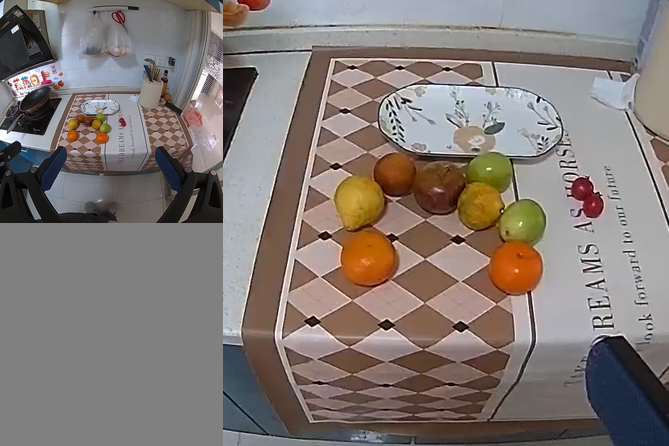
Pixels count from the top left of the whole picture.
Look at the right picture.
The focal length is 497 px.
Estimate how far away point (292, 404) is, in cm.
66.6
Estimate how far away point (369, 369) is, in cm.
56.5
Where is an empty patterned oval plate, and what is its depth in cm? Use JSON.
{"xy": [471, 123], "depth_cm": 74.3}
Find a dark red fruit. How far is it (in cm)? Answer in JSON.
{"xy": [440, 188], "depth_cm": 60.5}
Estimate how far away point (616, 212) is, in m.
0.632
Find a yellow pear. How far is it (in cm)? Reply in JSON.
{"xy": [359, 202], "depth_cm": 59.8}
